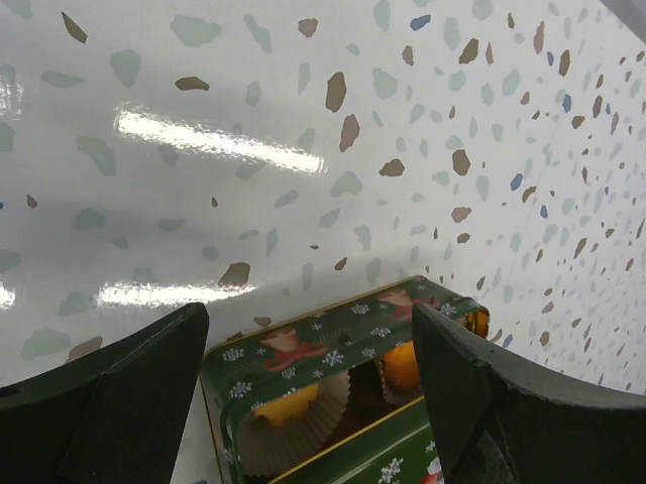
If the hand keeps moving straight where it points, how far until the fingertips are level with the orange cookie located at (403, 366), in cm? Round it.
In the pointing direction, the distance still to close between the jaws and the orange cookie located at (403, 366) is 3 centimeters.
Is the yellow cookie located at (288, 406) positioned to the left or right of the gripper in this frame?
With respect to the fingers, the yellow cookie located at (288, 406) is located on the left.
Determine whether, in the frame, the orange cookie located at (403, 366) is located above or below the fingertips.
The orange cookie located at (403, 366) appears below the fingertips in the frame.
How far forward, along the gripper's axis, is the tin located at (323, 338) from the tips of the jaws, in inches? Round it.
The along-axis distance from the fingertips to the tin located at (323, 338) works out to 1 inch.
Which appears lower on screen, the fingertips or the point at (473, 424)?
In the image, the point at (473, 424) appears lower than the fingertips.
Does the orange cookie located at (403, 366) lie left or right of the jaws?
Relative to the end effector, the orange cookie located at (403, 366) falls on the right.
